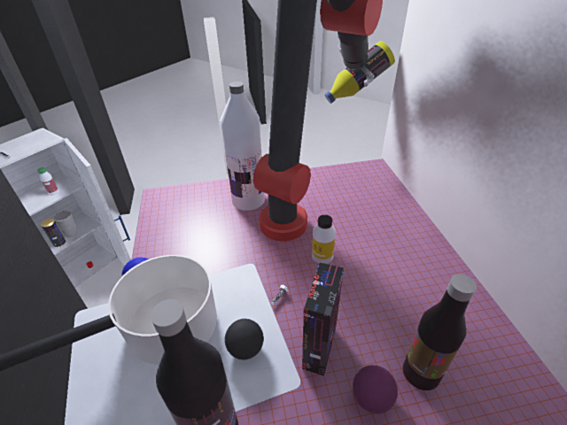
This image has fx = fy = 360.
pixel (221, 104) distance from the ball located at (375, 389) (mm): 1963
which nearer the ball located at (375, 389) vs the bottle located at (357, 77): ball
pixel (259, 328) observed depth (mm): 604
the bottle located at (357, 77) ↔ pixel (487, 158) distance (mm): 397
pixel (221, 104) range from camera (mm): 2178
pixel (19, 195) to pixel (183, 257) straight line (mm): 1323
